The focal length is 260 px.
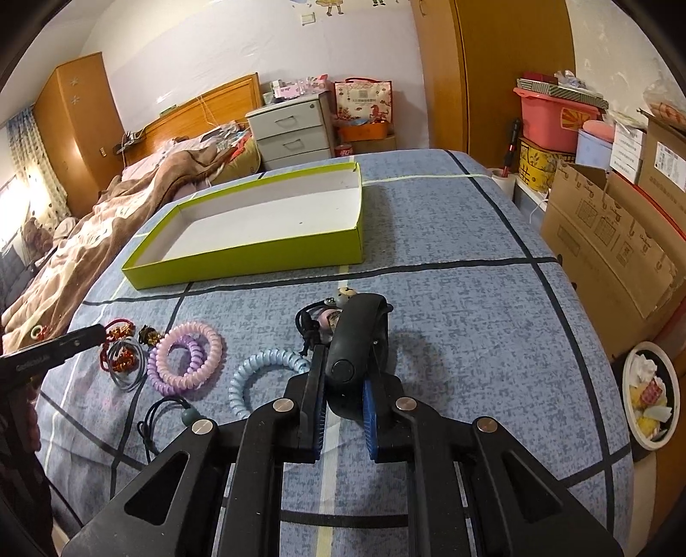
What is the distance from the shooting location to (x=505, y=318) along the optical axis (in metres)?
0.146

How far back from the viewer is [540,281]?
0.158 meters

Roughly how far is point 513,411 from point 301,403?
0.111 meters

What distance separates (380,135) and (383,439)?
5.389 ft

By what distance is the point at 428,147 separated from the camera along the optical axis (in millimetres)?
1579

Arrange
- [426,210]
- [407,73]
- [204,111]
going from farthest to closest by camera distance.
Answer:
[204,111] → [407,73] → [426,210]

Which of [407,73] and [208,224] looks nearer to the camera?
[208,224]

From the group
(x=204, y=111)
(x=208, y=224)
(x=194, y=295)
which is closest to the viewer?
(x=194, y=295)

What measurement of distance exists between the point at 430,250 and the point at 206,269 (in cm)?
19.7

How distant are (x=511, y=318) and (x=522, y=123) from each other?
3.327ft

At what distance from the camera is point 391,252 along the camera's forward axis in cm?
21.1

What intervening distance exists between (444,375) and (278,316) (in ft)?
0.386

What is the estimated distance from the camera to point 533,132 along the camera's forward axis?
639mm

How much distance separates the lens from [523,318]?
5.60 inches

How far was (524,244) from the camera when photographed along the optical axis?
0.188m

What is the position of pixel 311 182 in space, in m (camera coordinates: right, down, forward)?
(-0.037, -0.130, 0.308)

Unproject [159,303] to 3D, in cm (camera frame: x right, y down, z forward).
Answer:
(-18.5, 1.5, 22.3)

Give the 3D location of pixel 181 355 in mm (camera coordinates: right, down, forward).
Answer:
(-123, 52, 172)

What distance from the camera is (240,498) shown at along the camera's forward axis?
3.9 centimetres

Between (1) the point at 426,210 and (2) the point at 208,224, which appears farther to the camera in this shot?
(2) the point at 208,224

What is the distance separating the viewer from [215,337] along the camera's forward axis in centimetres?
17.2

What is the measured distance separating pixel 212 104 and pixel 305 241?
6.224 ft

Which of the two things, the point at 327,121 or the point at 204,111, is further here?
the point at 204,111
